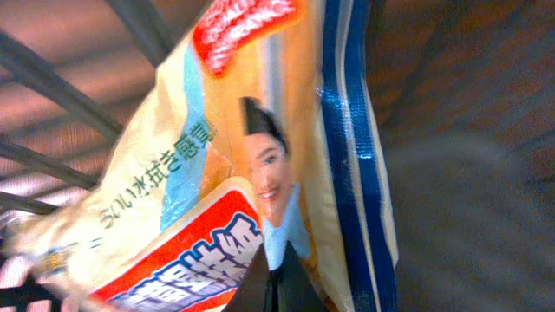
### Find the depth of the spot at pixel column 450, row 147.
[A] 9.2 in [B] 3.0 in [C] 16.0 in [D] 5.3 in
[A]

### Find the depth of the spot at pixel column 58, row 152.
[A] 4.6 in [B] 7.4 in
[A]

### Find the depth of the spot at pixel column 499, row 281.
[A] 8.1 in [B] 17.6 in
[A]

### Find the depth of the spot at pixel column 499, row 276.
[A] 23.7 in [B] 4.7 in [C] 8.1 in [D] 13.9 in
[C]

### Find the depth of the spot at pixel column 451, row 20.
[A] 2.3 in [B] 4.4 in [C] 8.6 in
[B]

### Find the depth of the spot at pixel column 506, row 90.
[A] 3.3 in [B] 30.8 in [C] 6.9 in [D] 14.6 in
[C]

